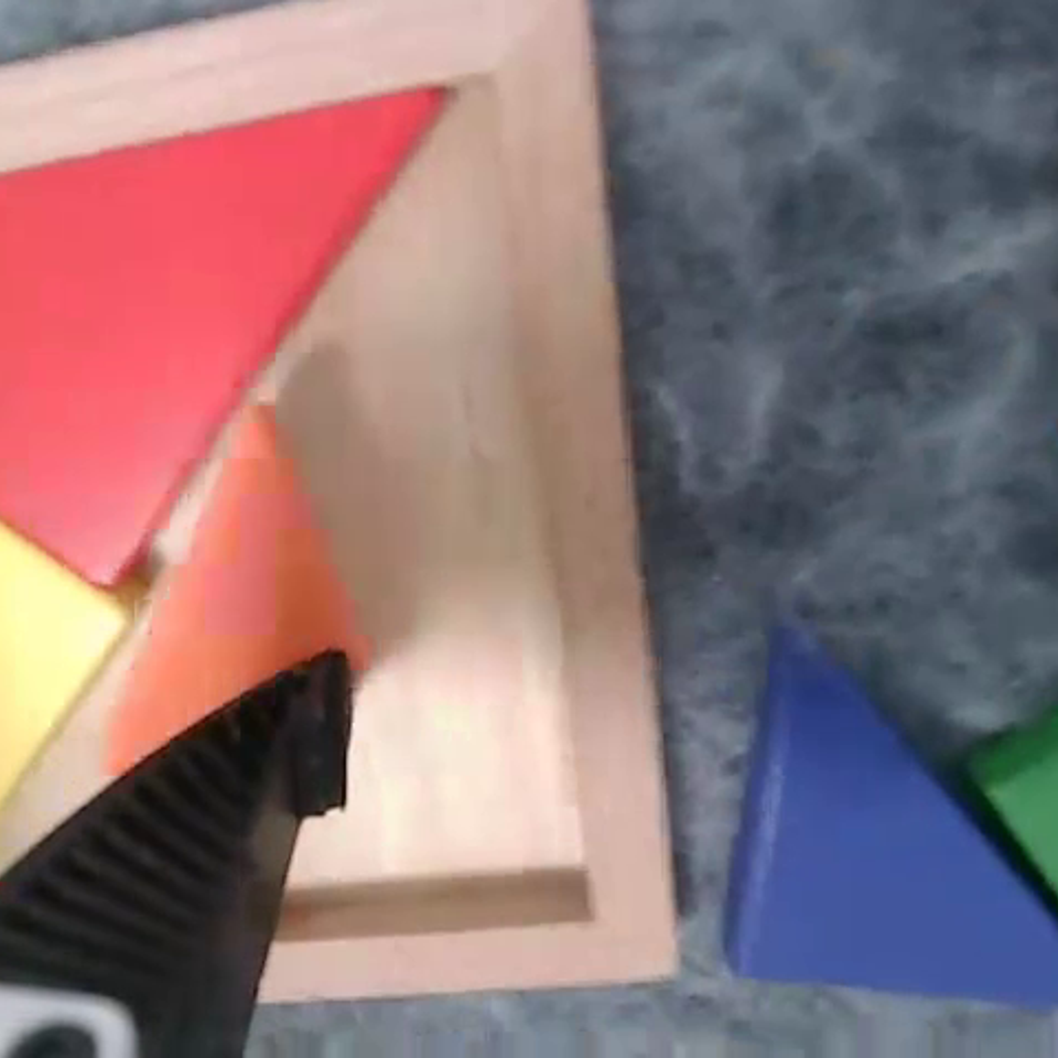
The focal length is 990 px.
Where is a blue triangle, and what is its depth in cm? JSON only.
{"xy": [869, 882], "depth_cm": 12.2}
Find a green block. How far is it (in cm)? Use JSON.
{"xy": [1030, 772], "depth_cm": 11.5}
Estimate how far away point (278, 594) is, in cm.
12.2
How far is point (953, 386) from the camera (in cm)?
10.9
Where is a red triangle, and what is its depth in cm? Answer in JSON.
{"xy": [51, 331], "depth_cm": 11.3}
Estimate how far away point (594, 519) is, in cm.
11.4
